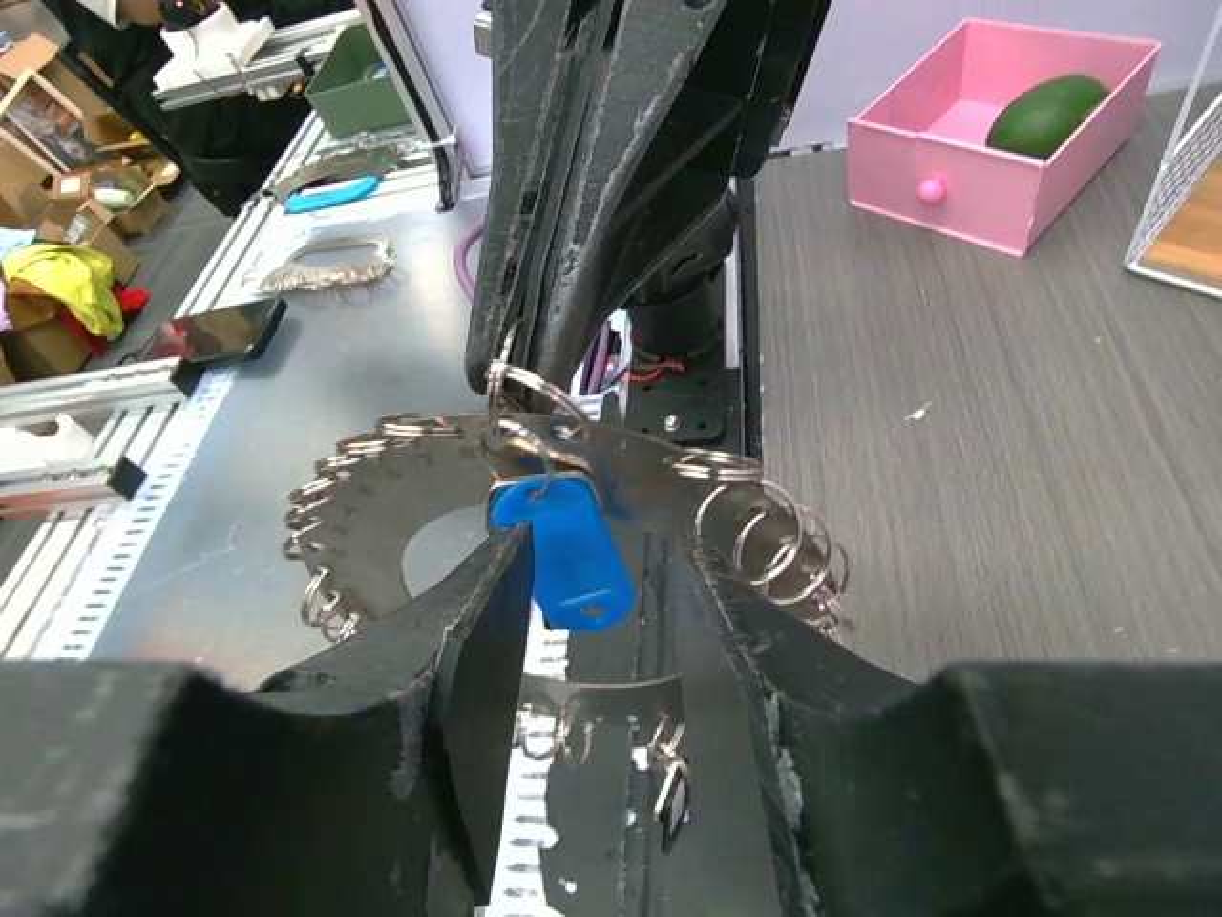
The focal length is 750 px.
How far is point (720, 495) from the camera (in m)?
0.15
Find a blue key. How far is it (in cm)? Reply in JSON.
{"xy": [583, 587], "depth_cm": 16.4}
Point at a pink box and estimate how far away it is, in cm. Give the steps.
Pixel: (923, 167)
Edge pixels: (886, 89), (1110, 155)
Span in pixels = sqrt((1110 - 886)^2 + (155 - 89)^2) = 234 px
Real span: about 17.1 cm
Depth = focal length * real span / span in pixels = 750 * 17.1 / 234 = 54.8 cm
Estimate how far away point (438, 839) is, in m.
0.07
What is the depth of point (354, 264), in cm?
74.4
